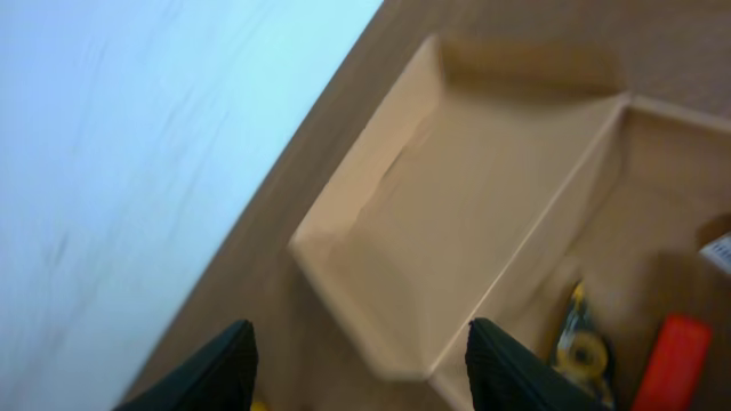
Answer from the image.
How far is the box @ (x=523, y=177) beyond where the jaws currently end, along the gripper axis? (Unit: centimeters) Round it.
Approximately 14 centimeters.

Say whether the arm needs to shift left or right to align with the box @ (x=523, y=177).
Right.

